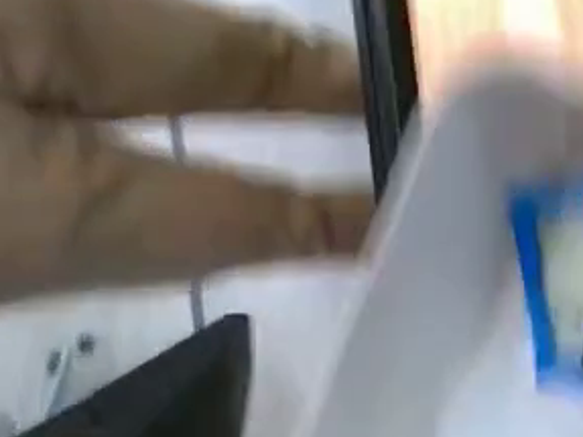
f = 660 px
Query: I need the actual distance from the spot at (189, 413) to the spot at (417, 55), not the on-screen one.
Result: Somewhere around 0.230m.
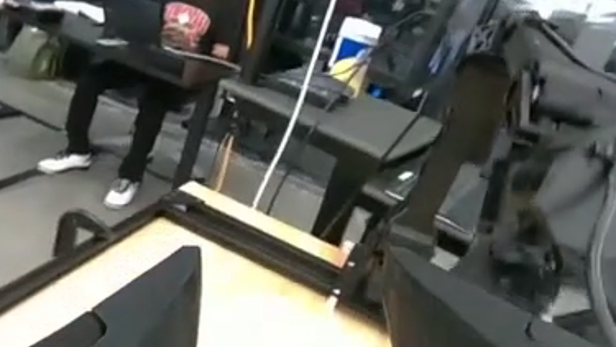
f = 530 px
Query: I need the actual distance from the spot at (179, 96) to the spot at (564, 235), not the on-screen one.
Result: Somewhere around 2.387m.
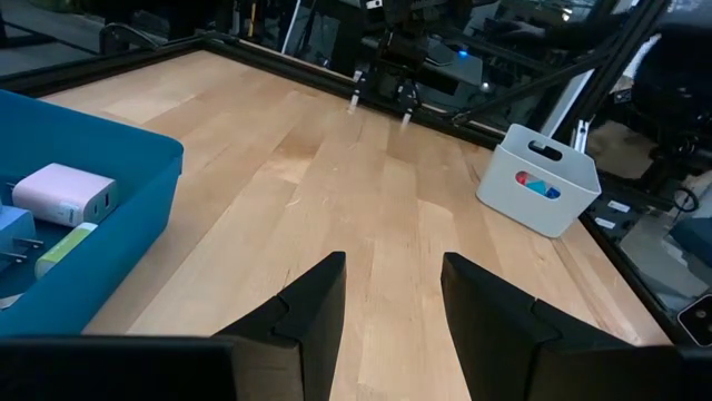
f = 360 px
Query: I need the actual distance from the spot at (683, 186) to the spot at (154, 123), not the on-screen one.
Result: Somewhere around 0.956m.
